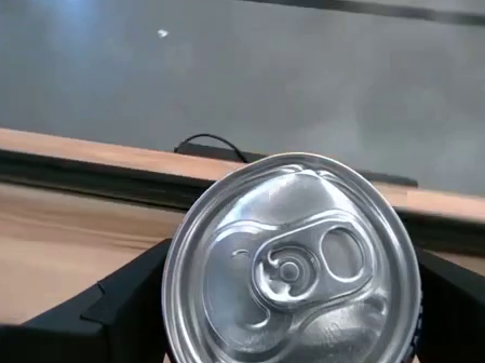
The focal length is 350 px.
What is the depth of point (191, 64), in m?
1.434
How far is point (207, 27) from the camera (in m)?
1.521
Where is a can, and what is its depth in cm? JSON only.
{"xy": [293, 297], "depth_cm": 6.7}
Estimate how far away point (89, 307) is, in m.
0.064
